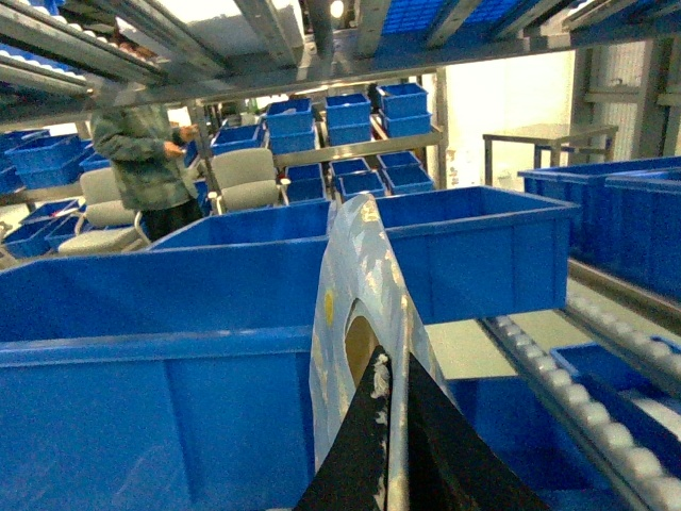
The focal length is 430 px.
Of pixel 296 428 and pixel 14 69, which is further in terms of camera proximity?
pixel 14 69

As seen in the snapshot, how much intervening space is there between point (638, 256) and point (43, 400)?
812 millimetres

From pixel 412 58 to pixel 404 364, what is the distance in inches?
38.21

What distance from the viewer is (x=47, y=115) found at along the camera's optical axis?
929 millimetres

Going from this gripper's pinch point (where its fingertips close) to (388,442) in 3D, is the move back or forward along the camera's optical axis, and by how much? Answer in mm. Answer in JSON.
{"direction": "back", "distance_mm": 27}

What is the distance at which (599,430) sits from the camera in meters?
0.415

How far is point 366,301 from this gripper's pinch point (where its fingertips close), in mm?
15

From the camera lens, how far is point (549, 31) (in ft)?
3.046

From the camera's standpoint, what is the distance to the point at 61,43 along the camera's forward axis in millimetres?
615

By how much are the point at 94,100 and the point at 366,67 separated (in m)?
0.590

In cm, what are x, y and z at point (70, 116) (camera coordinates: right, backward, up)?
(-61.4, -92.9, 31.7)

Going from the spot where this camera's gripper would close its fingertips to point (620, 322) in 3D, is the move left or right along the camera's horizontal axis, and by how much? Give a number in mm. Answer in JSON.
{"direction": "right", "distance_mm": 392}

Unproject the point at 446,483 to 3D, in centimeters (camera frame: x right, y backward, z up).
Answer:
(1.4, -6.5, -3.4)

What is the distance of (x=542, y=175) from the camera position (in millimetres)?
961

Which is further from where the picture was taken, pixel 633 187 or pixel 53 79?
pixel 53 79

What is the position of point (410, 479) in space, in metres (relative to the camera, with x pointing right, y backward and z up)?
(0.011, -0.078, -0.040)

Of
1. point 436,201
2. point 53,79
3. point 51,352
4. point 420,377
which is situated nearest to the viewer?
point 420,377

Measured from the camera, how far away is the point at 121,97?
0.911 meters

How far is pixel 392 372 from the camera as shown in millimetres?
86

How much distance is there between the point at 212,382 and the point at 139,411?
2.59 inches

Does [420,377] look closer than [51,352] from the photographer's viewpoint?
Yes

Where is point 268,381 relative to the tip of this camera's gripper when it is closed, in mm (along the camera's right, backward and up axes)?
(-72, -227, -69)

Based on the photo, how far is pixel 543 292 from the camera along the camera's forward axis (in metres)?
0.727

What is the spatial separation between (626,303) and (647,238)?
12.0cm

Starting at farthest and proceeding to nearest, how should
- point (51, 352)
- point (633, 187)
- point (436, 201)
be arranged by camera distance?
point (436, 201)
point (633, 187)
point (51, 352)

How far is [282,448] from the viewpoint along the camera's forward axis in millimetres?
349

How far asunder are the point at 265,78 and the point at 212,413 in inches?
30.66
